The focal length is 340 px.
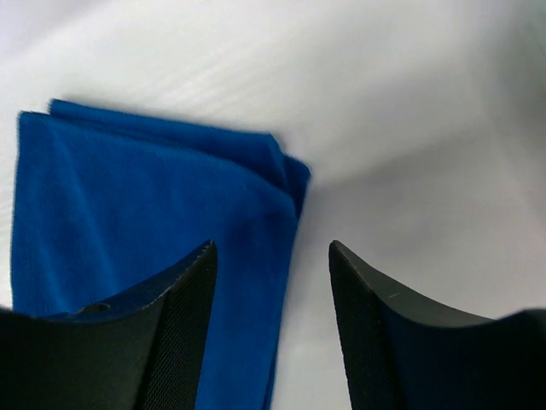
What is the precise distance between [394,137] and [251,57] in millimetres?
88

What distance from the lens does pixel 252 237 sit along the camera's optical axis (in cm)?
19.1

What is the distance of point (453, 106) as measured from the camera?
17.0 cm

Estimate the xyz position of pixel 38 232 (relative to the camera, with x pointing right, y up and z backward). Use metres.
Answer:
(-0.145, -0.017, -0.206)

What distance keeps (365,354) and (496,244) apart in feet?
0.408

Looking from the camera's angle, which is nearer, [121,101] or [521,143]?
[521,143]

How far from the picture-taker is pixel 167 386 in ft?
0.276

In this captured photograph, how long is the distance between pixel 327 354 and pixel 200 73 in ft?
0.578

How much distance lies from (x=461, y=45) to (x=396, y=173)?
0.070 m

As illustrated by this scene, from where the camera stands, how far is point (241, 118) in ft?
0.614

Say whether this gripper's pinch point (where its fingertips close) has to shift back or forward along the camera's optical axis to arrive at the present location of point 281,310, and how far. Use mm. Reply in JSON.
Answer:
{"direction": "forward", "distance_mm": 43}

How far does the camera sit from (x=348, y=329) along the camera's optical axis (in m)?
0.112

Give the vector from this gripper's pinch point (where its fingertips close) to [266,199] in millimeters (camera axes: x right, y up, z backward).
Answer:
(-3, 20, -35)

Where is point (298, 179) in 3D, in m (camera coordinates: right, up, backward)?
(0.013, 0.014, -0.184)

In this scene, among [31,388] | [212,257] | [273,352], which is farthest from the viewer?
[273,352]

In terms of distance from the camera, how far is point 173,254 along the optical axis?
19.7 cm

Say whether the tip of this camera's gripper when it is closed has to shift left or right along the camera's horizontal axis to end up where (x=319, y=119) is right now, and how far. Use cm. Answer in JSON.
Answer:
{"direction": "right", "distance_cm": 2.6}

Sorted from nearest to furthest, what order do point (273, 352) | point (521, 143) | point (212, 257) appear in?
1. point (212, 257)
2. point (521, 143)
3. point (273, 352)

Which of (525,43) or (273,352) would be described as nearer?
(525,43)

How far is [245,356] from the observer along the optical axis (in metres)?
0.195

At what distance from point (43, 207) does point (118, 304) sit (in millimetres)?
165

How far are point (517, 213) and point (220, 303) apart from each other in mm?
166

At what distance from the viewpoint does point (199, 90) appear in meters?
0.189

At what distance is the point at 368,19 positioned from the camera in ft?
0.563

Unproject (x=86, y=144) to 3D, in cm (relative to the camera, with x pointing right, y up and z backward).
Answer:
(-10.9, 3.5, -19.5)

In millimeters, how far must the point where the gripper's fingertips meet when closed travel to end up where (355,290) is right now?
54

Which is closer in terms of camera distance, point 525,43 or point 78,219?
point 525,43
